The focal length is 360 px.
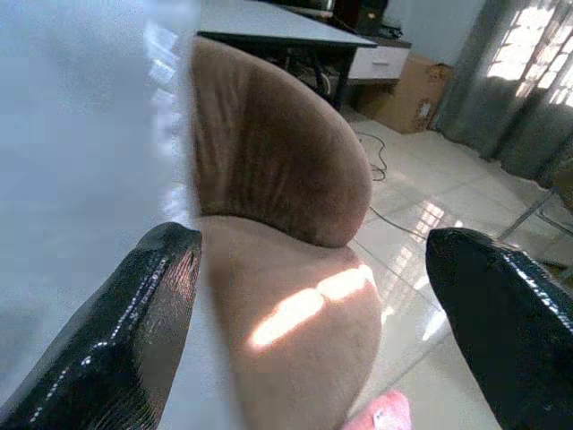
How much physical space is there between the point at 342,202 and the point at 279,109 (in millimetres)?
226

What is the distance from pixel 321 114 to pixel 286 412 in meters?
0.528

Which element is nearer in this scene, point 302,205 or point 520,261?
point 520,261

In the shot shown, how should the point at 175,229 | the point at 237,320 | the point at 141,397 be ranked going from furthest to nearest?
1. the point at 237,320
2. the point at 175,229
3. the point at 141,397

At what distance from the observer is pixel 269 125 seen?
0.737m

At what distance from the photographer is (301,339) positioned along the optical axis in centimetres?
55.5

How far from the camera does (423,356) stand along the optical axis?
100.8cm

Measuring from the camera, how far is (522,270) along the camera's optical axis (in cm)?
7.1

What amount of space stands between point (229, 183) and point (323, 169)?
0.208 meters

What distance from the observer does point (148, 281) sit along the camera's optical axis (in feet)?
0.225

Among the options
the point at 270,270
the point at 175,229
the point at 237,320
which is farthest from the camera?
the point at 270,270

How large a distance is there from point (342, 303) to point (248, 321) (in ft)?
0.586

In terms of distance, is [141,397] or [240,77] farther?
[240,77]

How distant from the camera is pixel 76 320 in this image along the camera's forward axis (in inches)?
2.47

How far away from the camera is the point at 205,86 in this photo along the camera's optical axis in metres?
0.711

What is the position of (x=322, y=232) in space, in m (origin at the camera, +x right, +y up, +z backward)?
(0.077, -0.040, -0.768)

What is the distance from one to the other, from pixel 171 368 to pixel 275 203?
70.8 cm

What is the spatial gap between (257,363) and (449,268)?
0.466 meters

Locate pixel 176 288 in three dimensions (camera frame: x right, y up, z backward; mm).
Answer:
(-24, -16, -79)

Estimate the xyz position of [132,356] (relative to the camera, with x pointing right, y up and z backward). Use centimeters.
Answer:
(-2.6, -2.4, -6.1)

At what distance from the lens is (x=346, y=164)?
71.5 cm

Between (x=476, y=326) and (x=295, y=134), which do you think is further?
(x=295, y=134)

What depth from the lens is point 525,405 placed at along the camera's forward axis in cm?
6.9
